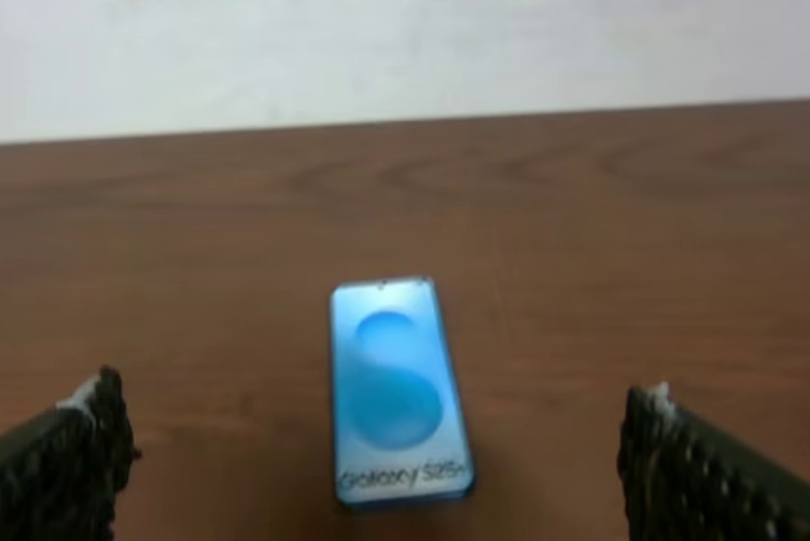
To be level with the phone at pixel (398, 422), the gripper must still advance 0.177 metres.
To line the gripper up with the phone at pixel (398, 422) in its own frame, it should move 0.011 metres right and 0.179 metres down.
